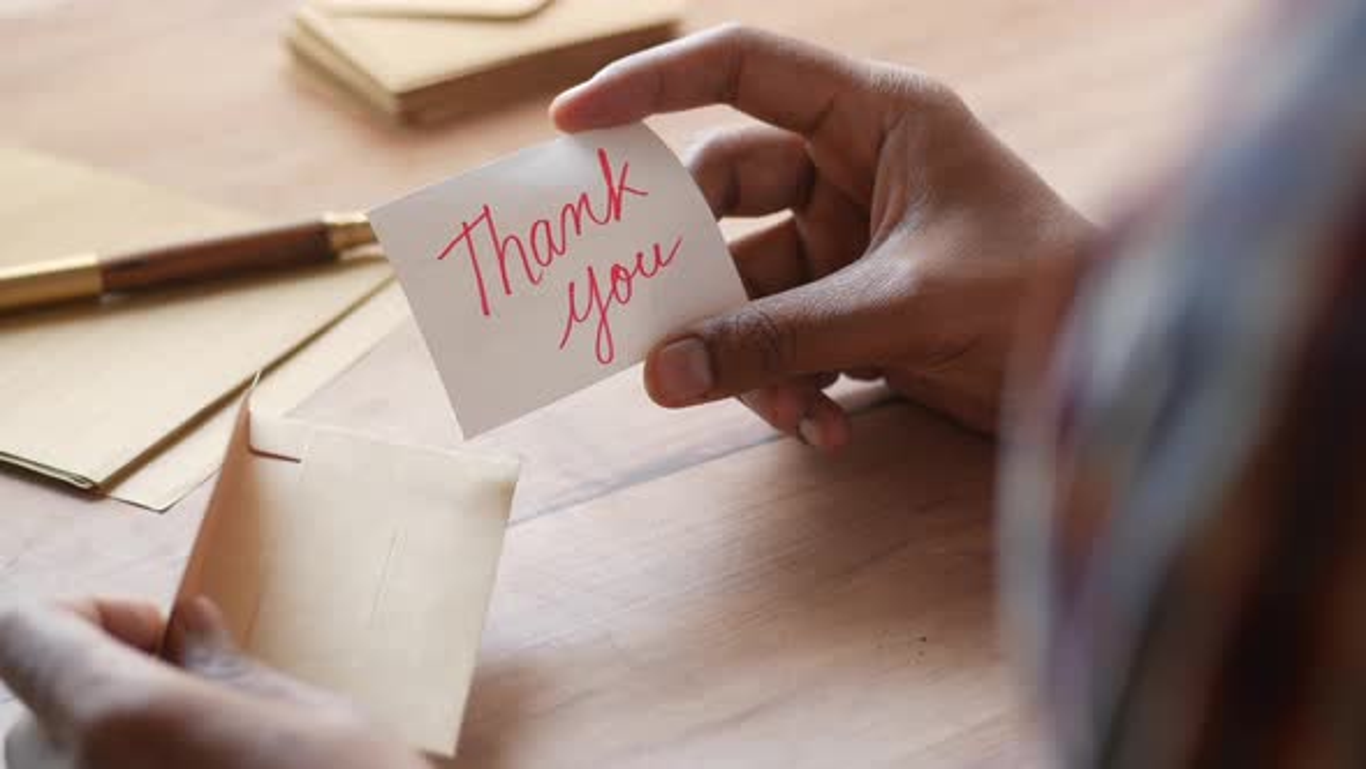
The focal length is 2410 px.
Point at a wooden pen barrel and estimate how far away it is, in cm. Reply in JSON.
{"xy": [218, 255], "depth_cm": 74.3}
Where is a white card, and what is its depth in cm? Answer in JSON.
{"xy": [556, 269], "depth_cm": 64.6}
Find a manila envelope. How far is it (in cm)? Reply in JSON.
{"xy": [355, 564], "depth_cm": 61.9}
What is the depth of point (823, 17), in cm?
88.1
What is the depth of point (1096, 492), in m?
0.41
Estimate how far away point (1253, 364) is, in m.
0.38
